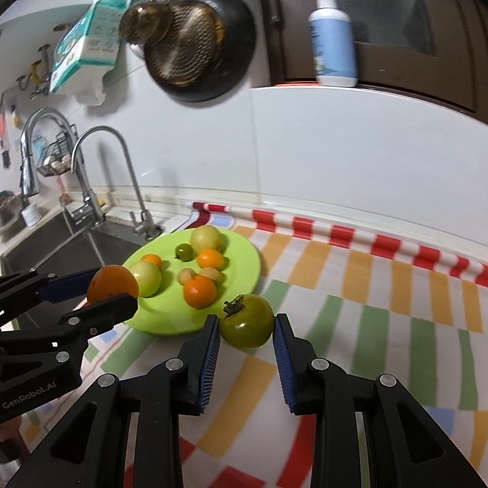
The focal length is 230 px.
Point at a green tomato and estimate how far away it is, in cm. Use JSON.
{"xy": [247, 321], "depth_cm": 10.4}
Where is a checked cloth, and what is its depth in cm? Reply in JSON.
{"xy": [374, 300], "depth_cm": 26.1}
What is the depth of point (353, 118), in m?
0.25
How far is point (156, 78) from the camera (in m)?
0.29
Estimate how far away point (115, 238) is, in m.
0.50
